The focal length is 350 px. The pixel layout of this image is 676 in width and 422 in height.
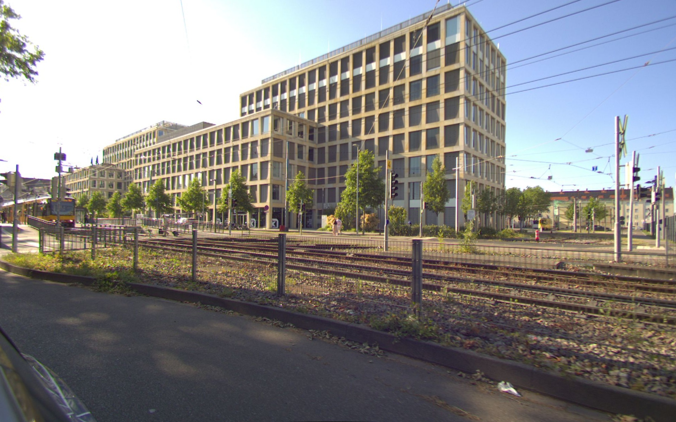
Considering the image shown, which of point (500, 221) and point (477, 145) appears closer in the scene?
point (477, 145)

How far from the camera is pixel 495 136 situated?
2274 inches

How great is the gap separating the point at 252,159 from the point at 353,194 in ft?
97.6

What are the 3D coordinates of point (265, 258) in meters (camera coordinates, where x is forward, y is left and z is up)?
(13.06, 2.48, -1.76)

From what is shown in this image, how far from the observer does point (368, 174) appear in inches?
1390

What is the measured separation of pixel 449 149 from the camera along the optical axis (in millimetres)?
48230

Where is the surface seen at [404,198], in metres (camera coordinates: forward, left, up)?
(52.71, -10.79, 1.71)

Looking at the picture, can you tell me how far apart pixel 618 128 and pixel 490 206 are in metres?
32.8

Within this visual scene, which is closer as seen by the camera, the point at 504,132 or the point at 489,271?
the point at 489,271

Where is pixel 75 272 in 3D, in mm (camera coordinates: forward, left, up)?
(7909, 5801, -1377)

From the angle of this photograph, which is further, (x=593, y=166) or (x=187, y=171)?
(x=187, y=171)

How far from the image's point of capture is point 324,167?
63441mm

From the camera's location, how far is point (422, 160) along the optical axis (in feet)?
167

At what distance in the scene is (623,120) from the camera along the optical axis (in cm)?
1090

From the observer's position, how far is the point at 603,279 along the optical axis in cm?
805

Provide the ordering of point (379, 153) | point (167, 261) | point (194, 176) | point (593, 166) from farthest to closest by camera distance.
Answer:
point (194, 176) → point (379, 153) → point (593, 166) → point (167, 261)

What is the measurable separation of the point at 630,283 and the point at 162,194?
238 ft

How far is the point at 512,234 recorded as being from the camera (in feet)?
104

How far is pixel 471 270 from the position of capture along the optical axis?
967 centimetres

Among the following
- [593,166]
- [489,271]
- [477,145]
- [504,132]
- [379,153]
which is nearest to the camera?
[489,271]

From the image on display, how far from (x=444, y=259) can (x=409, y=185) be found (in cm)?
4171

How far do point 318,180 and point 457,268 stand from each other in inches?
2180

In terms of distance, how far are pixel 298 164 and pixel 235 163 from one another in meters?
11.6
